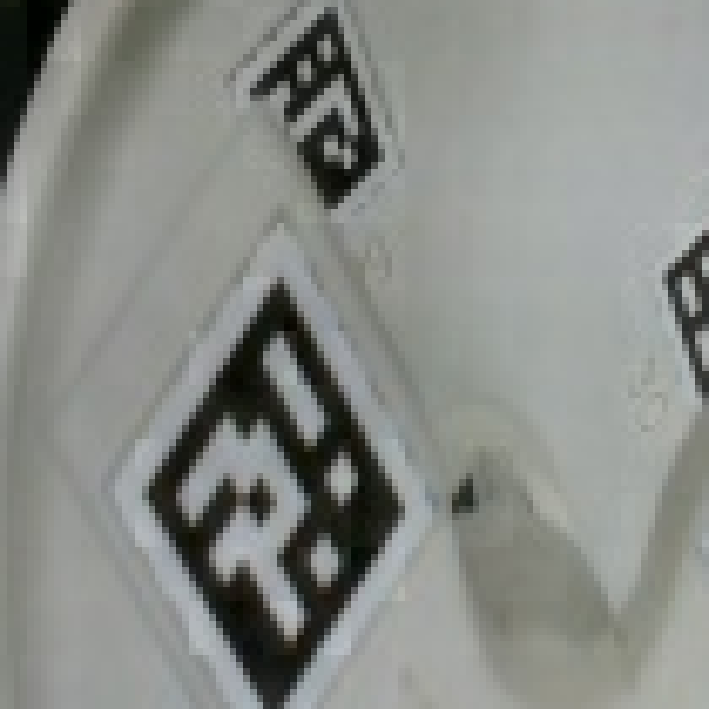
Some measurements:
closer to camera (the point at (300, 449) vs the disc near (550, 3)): point at (300, 449)
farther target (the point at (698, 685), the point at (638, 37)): point at (638, 37)
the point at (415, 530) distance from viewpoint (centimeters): 12.0
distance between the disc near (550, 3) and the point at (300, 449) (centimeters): 11.6
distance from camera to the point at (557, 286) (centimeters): 22.2
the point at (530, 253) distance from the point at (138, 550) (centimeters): 11.8
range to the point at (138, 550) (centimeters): 12.3
